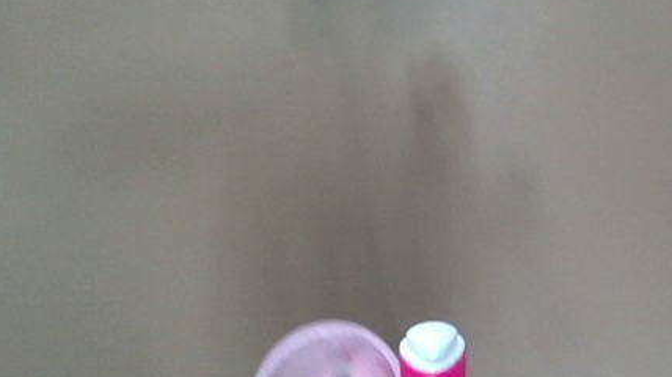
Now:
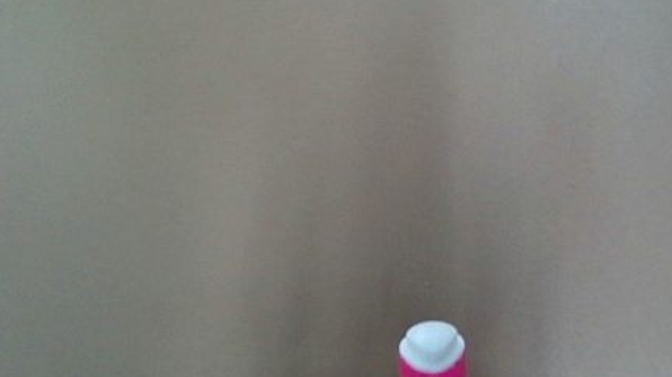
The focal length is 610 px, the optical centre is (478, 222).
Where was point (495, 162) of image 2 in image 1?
[324, 175]
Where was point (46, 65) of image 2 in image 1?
[0, 169]
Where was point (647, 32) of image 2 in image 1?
[412, 77]
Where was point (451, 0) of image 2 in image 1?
[282, 79]
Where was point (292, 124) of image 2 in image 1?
[186, 177]
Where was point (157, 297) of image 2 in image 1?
[109, 304]
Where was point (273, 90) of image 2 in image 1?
[170, 157]
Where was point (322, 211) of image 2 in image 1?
[215, 227]
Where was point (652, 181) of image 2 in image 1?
[425, 168]
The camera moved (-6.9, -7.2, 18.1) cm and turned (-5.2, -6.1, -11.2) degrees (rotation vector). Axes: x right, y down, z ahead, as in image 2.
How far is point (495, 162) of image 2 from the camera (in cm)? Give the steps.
In image 1: (324, 175)
Lens distortion: small
With the camera's turn undone = (324, 175) rotated by (5.2, 6.1, 11.2) degrees = (407, 98)
Shift in x = 407 - 495 = -88 px
Pixels from centre = 407 - 478 = -71 px
Depth = (focal length · move right - pixels from centre · move ahead) / shift = (610 · (-6.9) - (-71) · 18.1) / (-88) = (-4209 - (-1285.1)) / (-88) = -2923.9 / (-88) = 33.2 cm
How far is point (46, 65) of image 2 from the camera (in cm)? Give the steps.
In image 1: (0, 169)
Lens distortion: small
With the camera's turn undone = (0, 169) rotated by (5.2, 6.1, 11.2) degrees = (112, 37)
Shift in x = 112 - 46 = 66 px
Pixels from centre = 112 - 478 = -366 px
Depth = (focal length · move right - pixels from centre · move ahead) / shift = (610 · (-6.9) - (-366) · 18.1) / 66 = (-4209 - (-6624.6)) / 66 = 2415.6 / 66 = 36.6 cm
